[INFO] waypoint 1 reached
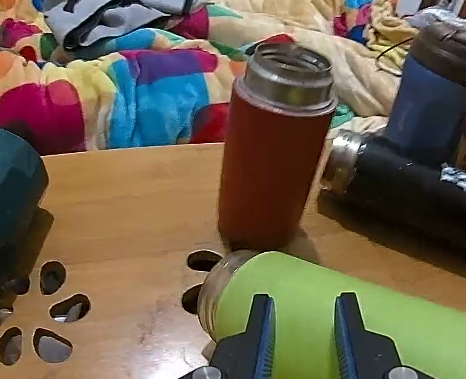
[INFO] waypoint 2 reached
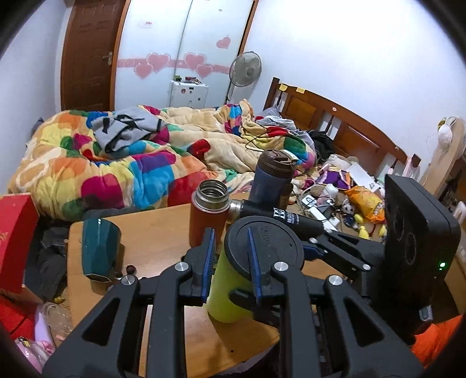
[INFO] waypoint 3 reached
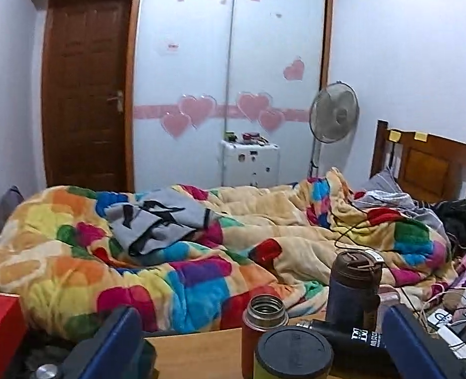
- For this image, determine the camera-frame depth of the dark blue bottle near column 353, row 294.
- approx. 41.3 centimetres
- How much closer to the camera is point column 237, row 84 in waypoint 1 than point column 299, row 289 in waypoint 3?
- 55.8 centimetres
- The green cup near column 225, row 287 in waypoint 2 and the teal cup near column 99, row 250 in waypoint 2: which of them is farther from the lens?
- the teal cup
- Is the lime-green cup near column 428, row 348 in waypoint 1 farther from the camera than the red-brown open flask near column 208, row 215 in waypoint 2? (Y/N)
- N
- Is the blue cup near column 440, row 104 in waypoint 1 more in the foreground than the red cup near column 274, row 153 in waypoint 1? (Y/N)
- N
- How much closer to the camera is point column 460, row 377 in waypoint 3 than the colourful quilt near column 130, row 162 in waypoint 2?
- 43.9 centimetres
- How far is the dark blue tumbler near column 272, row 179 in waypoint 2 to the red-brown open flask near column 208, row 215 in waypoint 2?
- approx. 15.7 centimetres
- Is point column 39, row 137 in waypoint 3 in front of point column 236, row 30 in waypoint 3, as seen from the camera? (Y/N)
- N
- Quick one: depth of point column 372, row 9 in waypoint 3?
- approx. 172.2 centimetres
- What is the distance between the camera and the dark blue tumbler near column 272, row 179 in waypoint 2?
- approx. 34.6 centimetres
